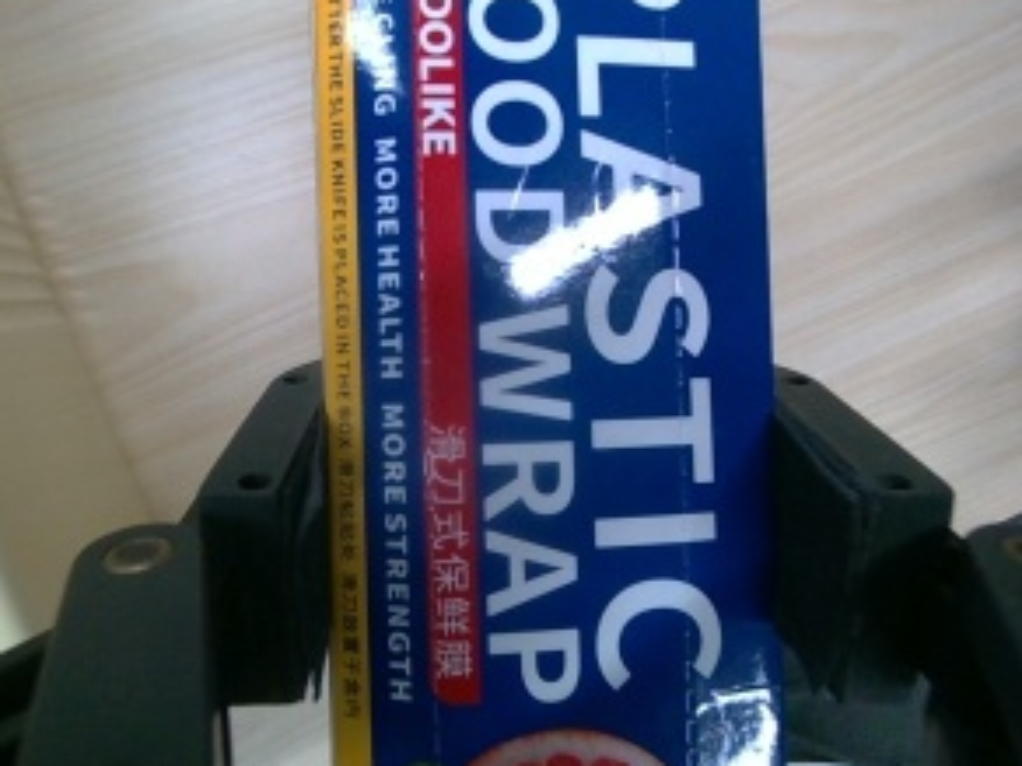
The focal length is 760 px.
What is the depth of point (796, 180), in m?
0.334
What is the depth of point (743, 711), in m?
0.085
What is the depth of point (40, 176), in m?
0.272
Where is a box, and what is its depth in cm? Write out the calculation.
Pixel: (540, 155)
Endpoints: (327, 371), (768, 359)
Apparent size = sqrt((768 - 327)**2 + (371 - 359)**2) = 441 px
True size ~ 5.1 cm
Distance = focal length * true size / apparent size = 760 * 5.1 / 441 = 8.8 cm
